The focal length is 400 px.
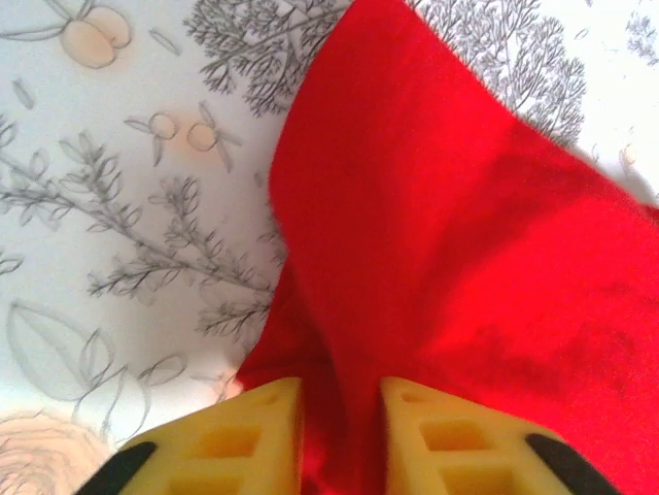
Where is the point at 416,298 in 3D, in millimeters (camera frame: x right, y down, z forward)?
(24, 14, 115)

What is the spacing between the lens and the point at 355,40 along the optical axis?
0.106 metres

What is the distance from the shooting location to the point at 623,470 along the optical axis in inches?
5.70

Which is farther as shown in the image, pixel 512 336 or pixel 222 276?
pixel 512 336

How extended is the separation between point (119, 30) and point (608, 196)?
154 mm

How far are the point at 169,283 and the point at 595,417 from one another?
0.480 ft

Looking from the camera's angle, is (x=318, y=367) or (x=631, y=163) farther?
(x=631, y=163)

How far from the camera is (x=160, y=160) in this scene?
0.314 feet

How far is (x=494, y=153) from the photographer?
0.411 ft

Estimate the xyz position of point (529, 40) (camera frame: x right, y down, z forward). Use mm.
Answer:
(66, -70, 133)

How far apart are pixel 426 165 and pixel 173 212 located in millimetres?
69

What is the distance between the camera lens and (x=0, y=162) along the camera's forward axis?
85 mm

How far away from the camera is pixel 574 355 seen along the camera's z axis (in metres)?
0.135

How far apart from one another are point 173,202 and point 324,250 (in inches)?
1.53

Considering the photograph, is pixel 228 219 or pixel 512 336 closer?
pixel 228 219

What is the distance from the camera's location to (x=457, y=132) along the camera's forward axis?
0.118 meters

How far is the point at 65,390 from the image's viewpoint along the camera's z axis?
92mm

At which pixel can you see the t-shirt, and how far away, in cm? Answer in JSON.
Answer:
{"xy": [452, 228], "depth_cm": 12.0}
